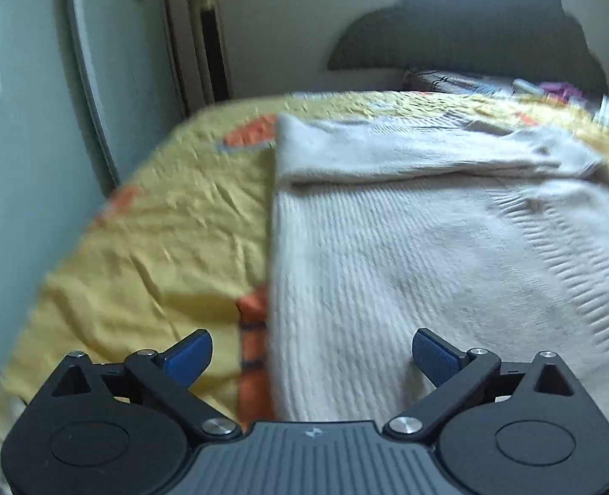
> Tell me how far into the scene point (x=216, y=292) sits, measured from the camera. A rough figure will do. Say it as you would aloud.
eight inches
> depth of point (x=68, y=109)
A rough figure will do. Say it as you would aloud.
twenty-four inches
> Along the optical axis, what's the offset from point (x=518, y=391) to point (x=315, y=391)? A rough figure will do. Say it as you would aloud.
three inches
